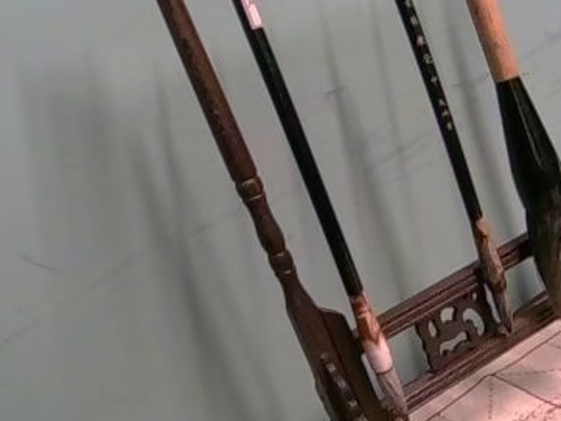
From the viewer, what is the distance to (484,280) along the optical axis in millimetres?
274

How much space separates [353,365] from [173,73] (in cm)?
18.7

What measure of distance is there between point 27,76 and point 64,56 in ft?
0.073

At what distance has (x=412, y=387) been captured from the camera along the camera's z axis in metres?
0.260

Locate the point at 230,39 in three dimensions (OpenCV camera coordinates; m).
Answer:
(-0.027, -0.091, 0.329)

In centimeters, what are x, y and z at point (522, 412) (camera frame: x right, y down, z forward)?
(10.4, 8.7, 26.4)

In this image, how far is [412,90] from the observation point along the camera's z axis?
0.364 metres

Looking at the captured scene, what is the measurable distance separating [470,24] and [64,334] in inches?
11.63

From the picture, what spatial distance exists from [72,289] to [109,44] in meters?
0.133

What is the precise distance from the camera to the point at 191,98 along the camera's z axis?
1.100 ft

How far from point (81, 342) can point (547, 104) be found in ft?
1.056

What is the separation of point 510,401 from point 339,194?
143mm

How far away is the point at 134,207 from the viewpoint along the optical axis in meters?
0.332

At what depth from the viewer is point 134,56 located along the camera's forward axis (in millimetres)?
330

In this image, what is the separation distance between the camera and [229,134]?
227 millimetres

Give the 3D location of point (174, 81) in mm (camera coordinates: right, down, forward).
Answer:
(-58, -71, 335)

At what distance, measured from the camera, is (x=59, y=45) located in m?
0.322

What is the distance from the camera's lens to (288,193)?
342mm

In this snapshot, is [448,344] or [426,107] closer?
[448,344]

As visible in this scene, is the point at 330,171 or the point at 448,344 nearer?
the point at 448,344
